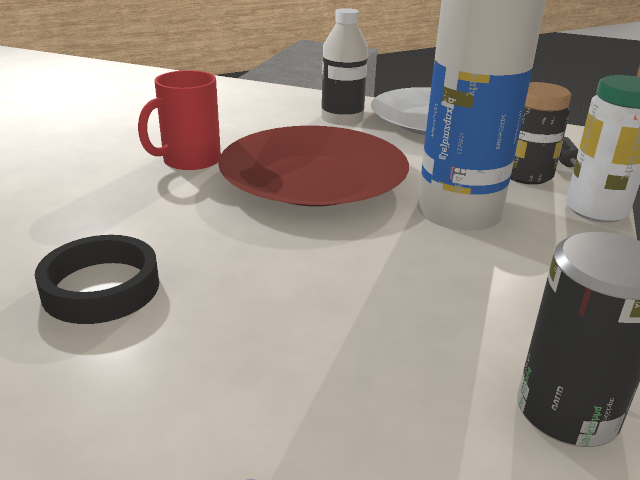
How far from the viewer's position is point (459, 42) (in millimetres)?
538

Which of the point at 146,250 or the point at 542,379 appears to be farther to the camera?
the point at 146,250

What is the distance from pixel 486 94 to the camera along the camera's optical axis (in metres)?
0.548

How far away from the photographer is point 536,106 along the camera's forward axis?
0.665 m

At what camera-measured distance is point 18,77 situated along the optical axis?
3.285 ft

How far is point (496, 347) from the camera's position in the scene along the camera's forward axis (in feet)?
1.548

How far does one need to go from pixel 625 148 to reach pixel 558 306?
1.003ft

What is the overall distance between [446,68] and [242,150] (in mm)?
270

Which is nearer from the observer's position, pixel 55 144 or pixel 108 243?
pixel 108 243

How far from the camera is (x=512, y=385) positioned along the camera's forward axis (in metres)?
0.438

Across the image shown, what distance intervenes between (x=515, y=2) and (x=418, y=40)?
3.758 meters

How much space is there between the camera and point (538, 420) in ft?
1.300

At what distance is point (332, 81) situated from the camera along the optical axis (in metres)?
0.831

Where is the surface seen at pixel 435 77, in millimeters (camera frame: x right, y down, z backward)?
(106, -149, -577)

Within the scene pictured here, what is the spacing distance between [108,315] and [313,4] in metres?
3.425

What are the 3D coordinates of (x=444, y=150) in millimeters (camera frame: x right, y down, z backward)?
(117, -84, -590)

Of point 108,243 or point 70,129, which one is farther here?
point 70,129

